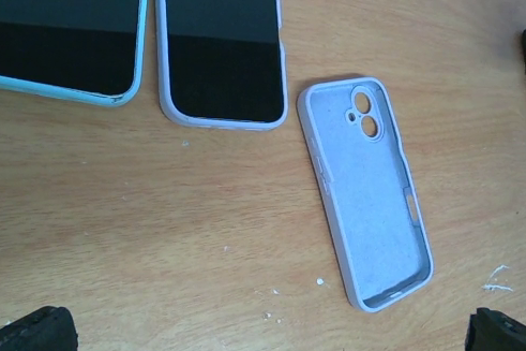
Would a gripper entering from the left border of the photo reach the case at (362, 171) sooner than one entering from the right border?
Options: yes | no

no

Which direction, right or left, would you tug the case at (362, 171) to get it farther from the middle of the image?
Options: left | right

right

